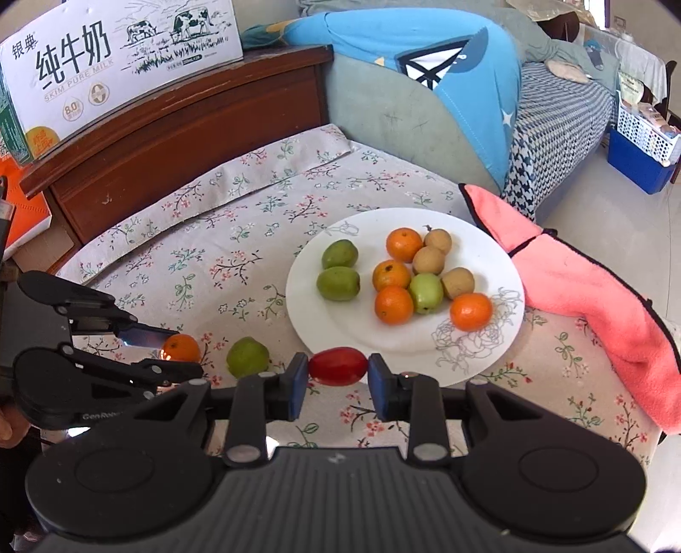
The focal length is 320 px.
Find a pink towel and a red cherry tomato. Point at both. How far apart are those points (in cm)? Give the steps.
Pink towel: at (596, 289), depth ≈ 19.5 cm
Red cherry tomato: at (338, 365), depth ≈ 13.5 cm
Offset across the image ≈ 21.5 cm
Depth offset = 19.5 − 13.5 = 6.0 cm
Straight-line distance = √(offset across the image² + depth offset²) = √(21.5² + 6.0²) = 22.3 cm
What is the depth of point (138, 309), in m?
0.287
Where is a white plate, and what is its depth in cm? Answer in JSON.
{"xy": [307, 306], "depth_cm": 25.7}
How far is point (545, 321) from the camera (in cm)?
23.4
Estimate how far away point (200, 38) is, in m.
0.320
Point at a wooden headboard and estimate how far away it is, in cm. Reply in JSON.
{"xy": [178, 141], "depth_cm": 35.6}
